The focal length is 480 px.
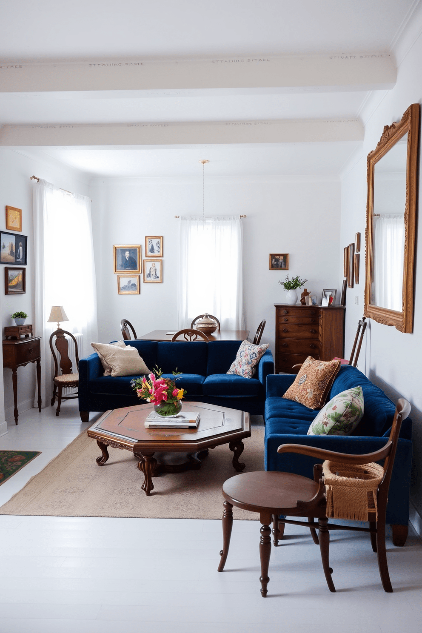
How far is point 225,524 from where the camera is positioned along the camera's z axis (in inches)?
96.7

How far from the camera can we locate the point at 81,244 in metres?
7.16

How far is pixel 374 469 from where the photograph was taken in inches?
101

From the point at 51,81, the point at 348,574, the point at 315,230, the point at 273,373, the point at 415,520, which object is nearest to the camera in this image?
the point at 348,574

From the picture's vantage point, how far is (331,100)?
4.39 meters

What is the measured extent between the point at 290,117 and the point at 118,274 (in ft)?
13.3

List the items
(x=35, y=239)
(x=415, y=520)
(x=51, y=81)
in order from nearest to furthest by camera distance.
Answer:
(x=415, y=520), (x=51, y=81), (x=35, y=239)

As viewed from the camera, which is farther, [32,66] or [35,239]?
[35,239]

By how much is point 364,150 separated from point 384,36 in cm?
183

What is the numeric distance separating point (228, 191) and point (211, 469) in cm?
498

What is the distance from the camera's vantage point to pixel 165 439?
3.46m

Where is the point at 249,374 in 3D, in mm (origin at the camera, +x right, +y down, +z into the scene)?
(416, 634, 5242)

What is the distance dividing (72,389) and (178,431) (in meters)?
3.57

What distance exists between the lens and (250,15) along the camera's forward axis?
302 cm

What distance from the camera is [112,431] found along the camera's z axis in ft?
12.0

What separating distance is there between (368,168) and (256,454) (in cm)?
280

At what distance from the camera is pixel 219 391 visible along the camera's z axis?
5.10 meters

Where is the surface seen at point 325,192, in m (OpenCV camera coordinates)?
(1.79, -1.94, 7.54)

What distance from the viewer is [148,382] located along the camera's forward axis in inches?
160

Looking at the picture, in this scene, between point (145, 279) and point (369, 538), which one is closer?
point (369, 538)

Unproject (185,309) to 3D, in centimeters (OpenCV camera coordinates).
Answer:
(-41, -11, 771)

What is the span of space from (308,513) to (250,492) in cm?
29

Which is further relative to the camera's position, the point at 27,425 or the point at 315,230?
the point at 315,230
